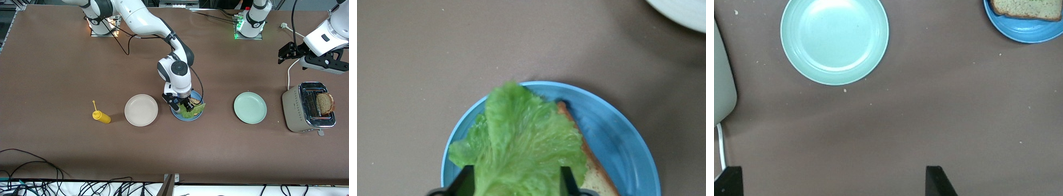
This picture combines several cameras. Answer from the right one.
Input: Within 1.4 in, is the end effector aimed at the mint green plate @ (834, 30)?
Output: no
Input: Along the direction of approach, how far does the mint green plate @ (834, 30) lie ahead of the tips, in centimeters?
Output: 42.7 cm
